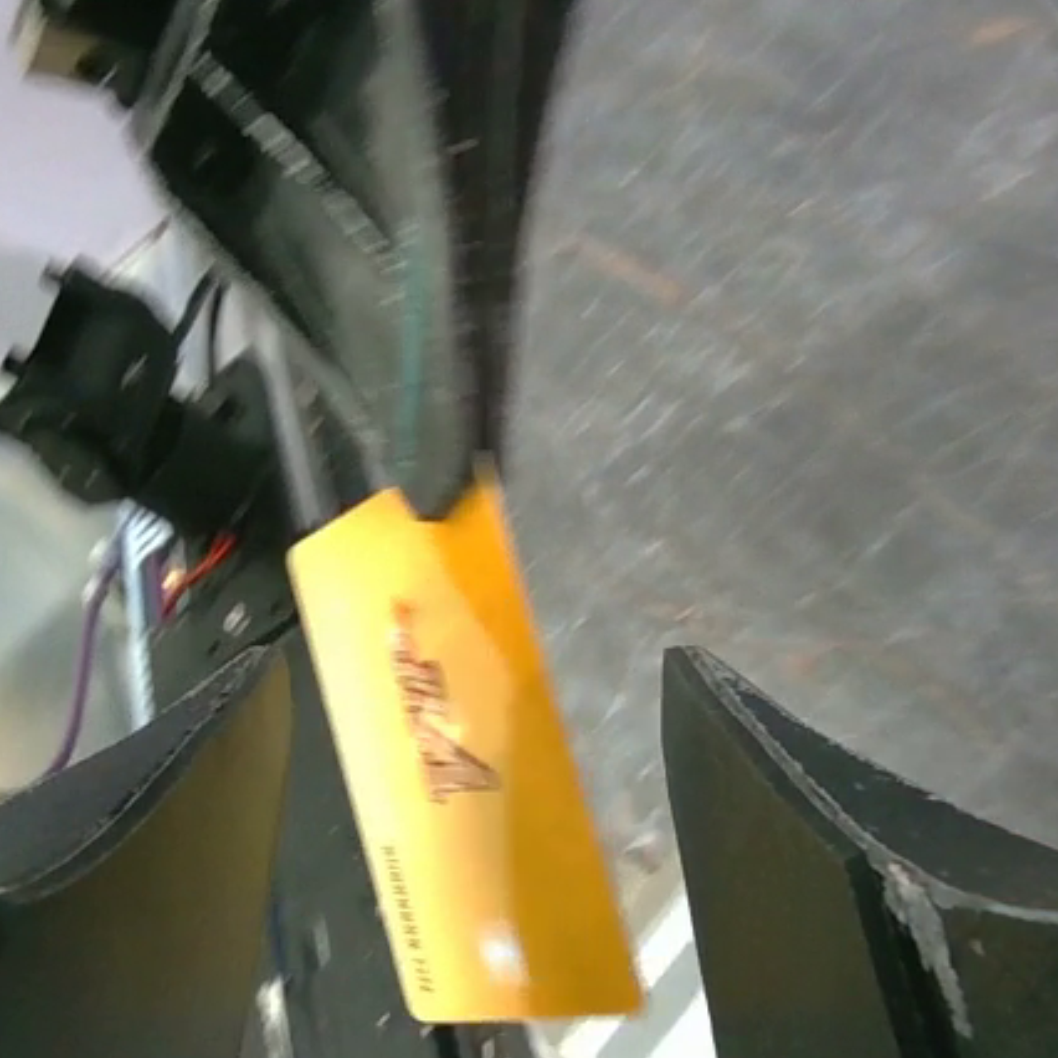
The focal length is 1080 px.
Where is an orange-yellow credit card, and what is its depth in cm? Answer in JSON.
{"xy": [492, 880], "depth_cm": 16.2}
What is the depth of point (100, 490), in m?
0.495
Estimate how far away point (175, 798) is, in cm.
9.2
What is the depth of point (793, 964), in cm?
8.5
